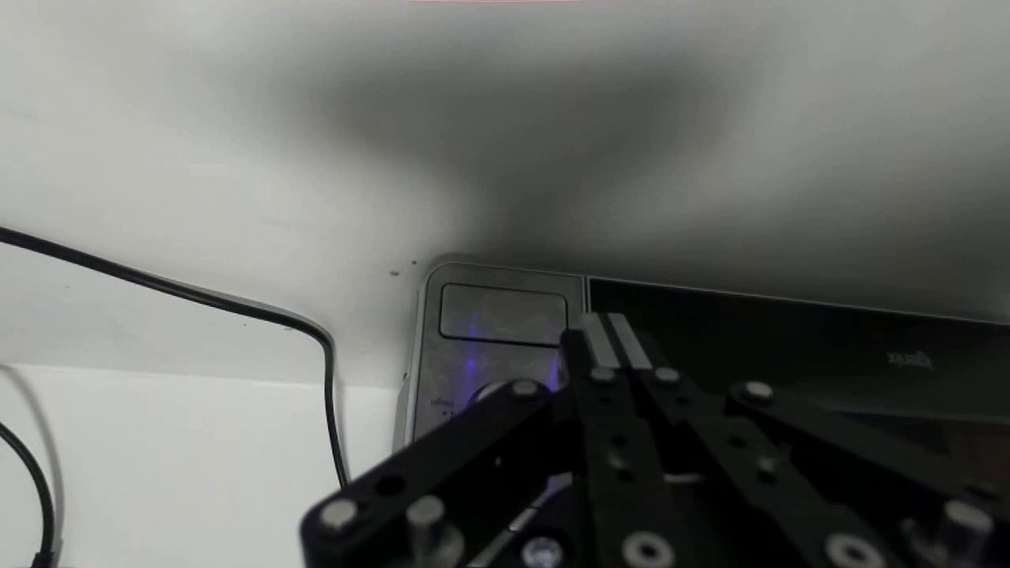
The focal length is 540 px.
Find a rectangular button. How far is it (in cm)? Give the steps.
Pixel: (492, 314)
Opposite edges: (441, 310), (565, 320)
Span in the image = sqrt((565 - 441)^2 + (320 - 310)^2) = 124 px
Actual span ≈ 5.9 cm
Depth = focal length * actual span / span in the image = 540 * 5.9 / 124 = 25.7 cm
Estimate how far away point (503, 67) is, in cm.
17.1
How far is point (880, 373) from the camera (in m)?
0.28
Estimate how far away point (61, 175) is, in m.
0.23
